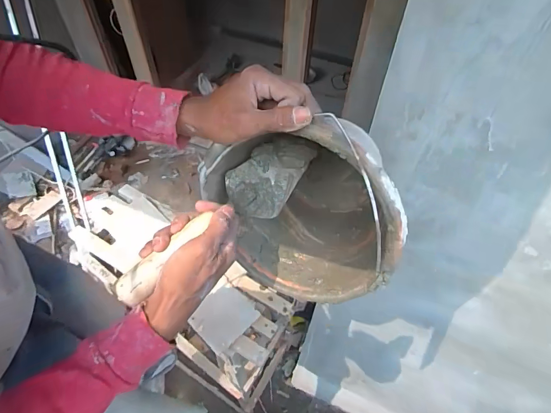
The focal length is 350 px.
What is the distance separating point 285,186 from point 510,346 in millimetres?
923

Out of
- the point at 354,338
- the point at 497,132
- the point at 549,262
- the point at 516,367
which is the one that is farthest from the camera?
the point at 354,338

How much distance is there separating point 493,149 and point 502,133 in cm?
3.0

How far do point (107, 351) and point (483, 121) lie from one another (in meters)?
0.602

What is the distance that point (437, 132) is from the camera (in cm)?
59.4

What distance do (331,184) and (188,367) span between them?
2.107 metres

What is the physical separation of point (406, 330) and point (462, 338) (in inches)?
7.23

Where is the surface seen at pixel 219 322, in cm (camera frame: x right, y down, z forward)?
(-21.2, 43.6, 130.4)

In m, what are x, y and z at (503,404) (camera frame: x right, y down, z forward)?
(0.894, 0.780, 1.360)

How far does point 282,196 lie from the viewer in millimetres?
432

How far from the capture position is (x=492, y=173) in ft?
1.974

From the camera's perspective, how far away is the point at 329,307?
1400 millimetres

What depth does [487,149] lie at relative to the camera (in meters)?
0.573

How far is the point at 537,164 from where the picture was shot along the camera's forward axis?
553 millimetres

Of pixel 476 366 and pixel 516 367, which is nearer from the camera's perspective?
pixel 516 367

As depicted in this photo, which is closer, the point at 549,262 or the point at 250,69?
the point at 250,69

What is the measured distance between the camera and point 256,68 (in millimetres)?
342

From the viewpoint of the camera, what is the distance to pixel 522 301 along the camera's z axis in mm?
855

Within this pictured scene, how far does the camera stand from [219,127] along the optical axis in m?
0.345

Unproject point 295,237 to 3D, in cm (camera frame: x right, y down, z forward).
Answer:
(3.1, 4.7, 53.4)

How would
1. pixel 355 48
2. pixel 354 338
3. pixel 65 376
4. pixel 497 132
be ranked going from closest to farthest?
1. pixel 65 376
2. pixel 497 132
3. pixel 354 338
4. pixel 355 48

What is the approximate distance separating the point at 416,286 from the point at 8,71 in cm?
102.0

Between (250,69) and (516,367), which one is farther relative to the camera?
(516,367)
